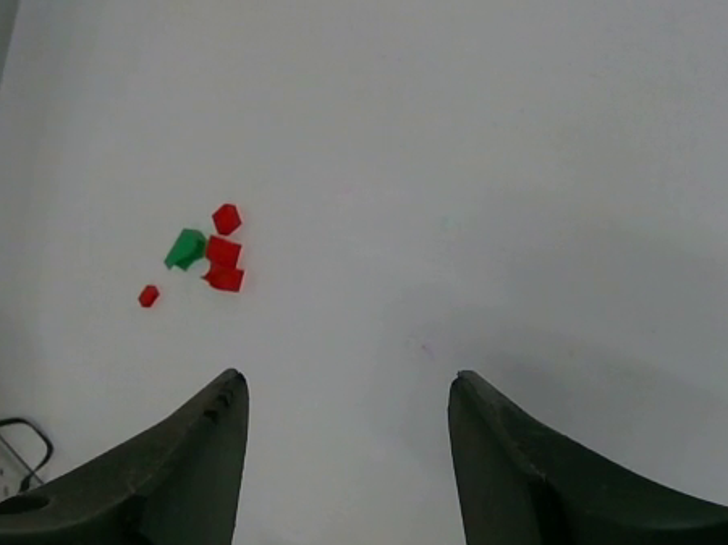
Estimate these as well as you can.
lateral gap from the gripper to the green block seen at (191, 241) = 11.0 cm to the left
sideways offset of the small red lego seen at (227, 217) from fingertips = 8.4 cm to the left
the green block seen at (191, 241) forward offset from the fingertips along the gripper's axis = 23.8 cm
